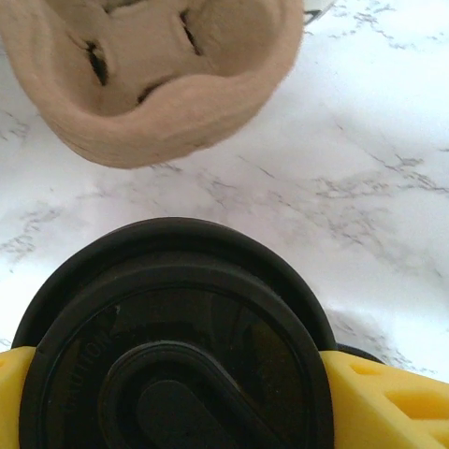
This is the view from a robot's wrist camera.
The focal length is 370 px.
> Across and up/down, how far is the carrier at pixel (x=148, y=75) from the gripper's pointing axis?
The alignment correction needed for the carrier at pixel (x=148, y=75) in the end effector's frame is 1.4 cm left and 6.2 cm up.
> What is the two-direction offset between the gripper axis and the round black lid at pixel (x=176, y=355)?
The offset is 0.0 cm left and 1.2 cm up.
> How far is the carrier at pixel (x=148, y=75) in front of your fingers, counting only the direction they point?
About 11.3 cm.
